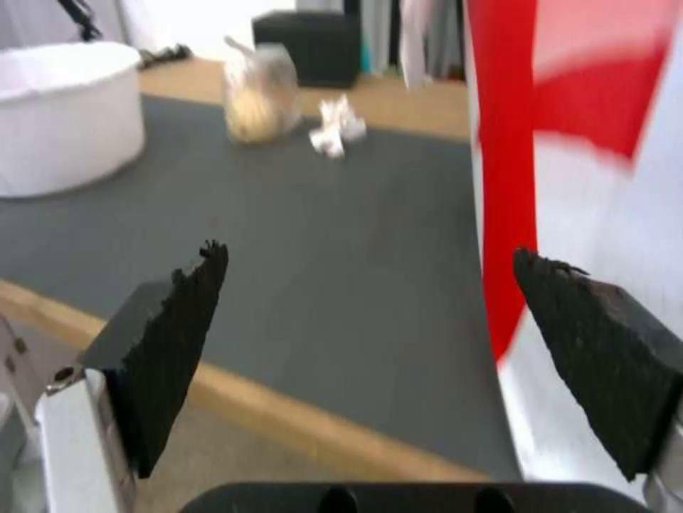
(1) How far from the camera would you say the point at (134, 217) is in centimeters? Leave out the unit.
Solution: 36.8
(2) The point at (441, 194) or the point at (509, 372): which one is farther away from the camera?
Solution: point at (441, 194)
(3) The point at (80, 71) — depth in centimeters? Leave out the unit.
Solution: 49.6
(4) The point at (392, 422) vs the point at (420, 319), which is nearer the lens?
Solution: point at (392, 422)
